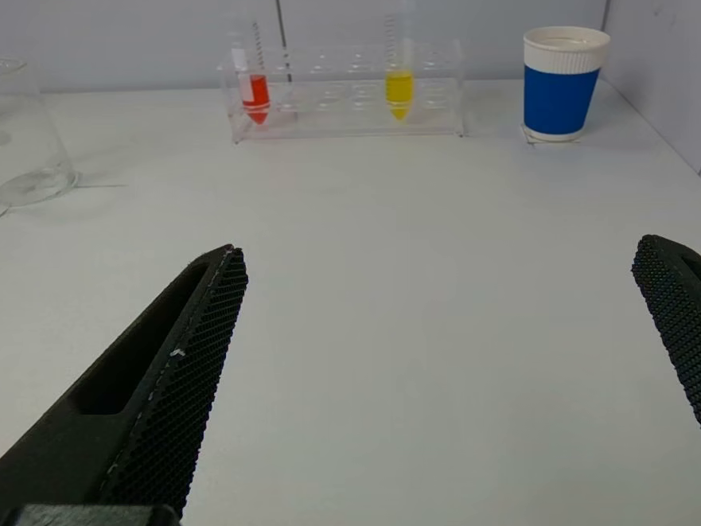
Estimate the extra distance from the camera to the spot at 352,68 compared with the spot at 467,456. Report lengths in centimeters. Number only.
44.3

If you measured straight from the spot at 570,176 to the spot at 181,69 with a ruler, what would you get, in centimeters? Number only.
51.6

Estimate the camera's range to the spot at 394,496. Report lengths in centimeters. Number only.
22.1

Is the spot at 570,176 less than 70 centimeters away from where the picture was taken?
yes

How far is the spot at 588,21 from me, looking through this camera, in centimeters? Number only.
62.3

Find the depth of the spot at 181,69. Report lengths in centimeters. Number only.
70.0

